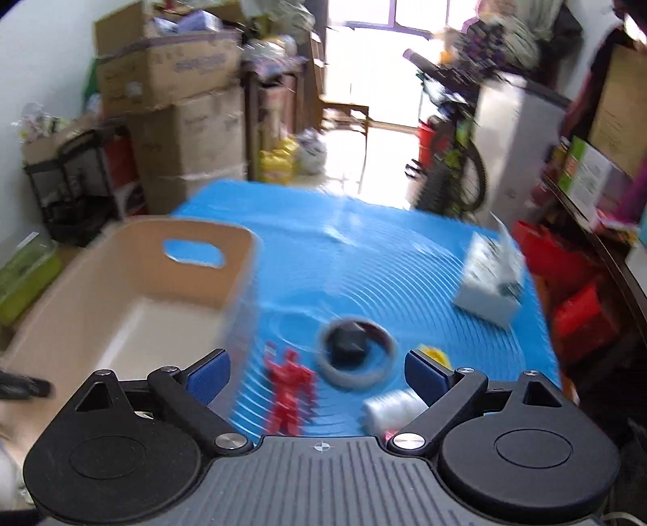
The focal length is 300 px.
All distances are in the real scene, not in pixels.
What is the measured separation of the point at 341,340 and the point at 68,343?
12.12 inches

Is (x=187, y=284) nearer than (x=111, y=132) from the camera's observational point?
Yes

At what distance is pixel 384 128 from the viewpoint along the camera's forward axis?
2.717 metres

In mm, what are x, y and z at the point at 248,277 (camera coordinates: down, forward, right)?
(-6, 260, -66)

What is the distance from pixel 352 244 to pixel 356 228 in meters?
0.047

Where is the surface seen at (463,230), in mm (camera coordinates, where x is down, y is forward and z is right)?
(-105, 537, 273)

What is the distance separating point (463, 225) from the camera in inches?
21.52

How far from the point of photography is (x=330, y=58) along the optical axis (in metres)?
1.818

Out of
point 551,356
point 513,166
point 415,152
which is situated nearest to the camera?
point 551,356

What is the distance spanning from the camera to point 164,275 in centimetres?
35.1

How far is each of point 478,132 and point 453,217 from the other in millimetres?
1137

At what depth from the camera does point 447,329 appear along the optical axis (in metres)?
0.359

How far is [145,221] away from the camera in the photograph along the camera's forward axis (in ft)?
1.003

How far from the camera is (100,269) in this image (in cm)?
28.3

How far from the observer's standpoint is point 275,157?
142.2 centimetres

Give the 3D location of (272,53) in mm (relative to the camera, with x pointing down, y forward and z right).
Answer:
(-1036, 1047, -227)

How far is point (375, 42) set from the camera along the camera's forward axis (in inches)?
85.78

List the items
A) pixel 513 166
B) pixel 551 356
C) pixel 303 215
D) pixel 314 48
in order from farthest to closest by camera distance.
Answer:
pixel 314 48, pixel 513 166, pixel 303 215, pixel 551 356

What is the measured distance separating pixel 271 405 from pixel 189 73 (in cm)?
95.0

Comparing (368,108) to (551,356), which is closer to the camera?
(551,356)

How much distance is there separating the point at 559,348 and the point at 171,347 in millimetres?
827

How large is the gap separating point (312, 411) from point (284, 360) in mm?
68

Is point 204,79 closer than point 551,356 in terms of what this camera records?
No
